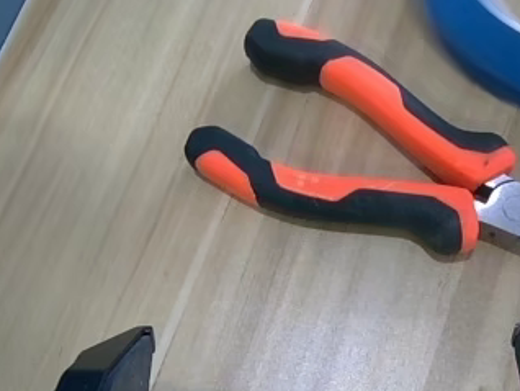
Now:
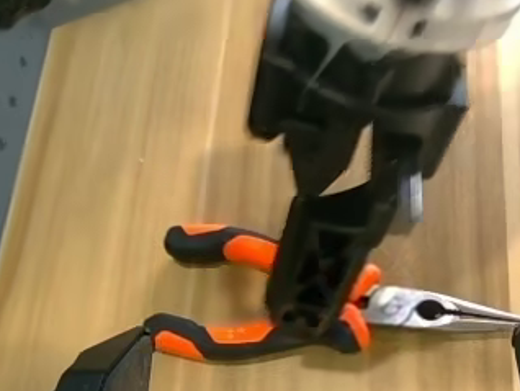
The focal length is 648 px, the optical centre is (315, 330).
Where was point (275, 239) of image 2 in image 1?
[391, 76]
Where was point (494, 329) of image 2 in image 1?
out of view
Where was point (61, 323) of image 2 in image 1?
[87, 104]
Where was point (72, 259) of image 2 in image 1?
[122, 27]
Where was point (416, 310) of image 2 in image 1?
out of view
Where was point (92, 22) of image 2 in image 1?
out of view
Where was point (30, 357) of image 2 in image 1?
[37, 135]
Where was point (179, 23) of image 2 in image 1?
out of view
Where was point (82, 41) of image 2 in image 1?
out of view
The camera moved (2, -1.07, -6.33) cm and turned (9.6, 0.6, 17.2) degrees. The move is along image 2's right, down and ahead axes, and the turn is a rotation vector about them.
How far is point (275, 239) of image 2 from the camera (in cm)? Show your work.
Same point in image 1: (391, 76)
Lens distortion: small
With the camera's turn undone = (391, 76) rotated by (-9.6, -0.6, -17.2) degrees = (322, 184)
Shift in y = 184 - 239 = -55 px
Pixels from centre = 184 - 330 = -146 px
Depth = (focal length * move down - pixels from centre * move ahead) / shift = (648 * (-1.07) - (-146) * (-6.33)) / (-55) = (-693.36 - 924.18) / (-55) = -1617.54 / (-55) = 29.4 cm
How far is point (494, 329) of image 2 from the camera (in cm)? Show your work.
Same point in image 1: out of view, so can't triangulate
Depth ≈ 26.6 cm
